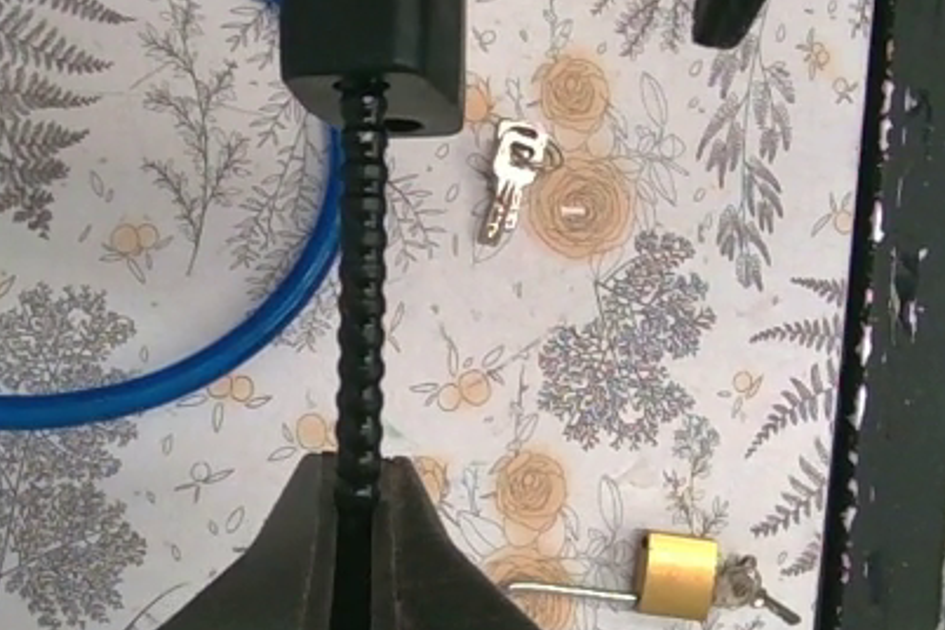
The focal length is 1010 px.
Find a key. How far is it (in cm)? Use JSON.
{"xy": [525, 144], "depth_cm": 36.3}
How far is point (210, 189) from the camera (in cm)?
36.1
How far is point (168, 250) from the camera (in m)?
0.359
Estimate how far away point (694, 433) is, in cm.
37.7
